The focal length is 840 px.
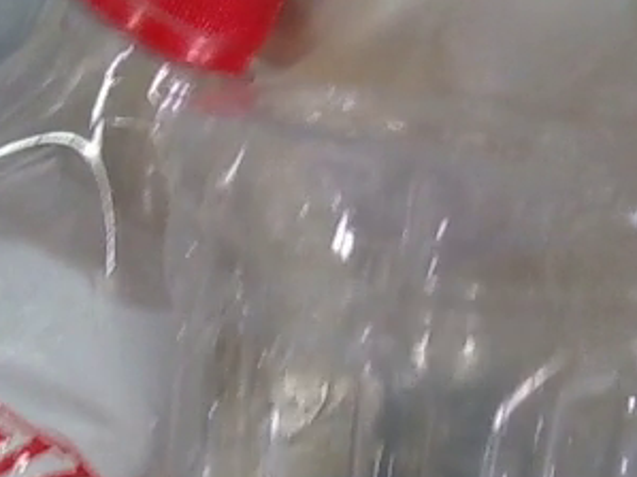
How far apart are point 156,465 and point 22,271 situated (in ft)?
0.141

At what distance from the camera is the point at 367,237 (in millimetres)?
133

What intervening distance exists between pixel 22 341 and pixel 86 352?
0.011 meters

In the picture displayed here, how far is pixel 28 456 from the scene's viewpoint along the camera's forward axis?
15.2 cm

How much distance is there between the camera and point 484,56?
12.8cm

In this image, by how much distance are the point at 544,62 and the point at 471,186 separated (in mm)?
22

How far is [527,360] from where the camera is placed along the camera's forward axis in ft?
0.417

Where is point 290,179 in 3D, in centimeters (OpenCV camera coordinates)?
(-0.4, -0.9, 13.7)

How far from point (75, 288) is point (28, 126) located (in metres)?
0.027

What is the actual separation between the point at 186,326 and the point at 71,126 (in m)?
0.037

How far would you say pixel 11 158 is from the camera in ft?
0.458

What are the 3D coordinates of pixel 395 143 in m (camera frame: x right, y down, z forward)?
(0.013, -0.015, 0.135)

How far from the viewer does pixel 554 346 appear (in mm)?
126

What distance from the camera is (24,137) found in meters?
0.141

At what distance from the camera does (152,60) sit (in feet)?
0.486

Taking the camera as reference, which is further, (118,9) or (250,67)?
(250,67)

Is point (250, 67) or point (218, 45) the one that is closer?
point (218, 45)

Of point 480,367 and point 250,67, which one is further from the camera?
point 250,67

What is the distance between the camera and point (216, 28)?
12.6 cm

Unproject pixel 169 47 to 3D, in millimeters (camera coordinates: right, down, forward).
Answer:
(-21, -28, 127)

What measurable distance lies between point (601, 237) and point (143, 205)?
75 millimetres
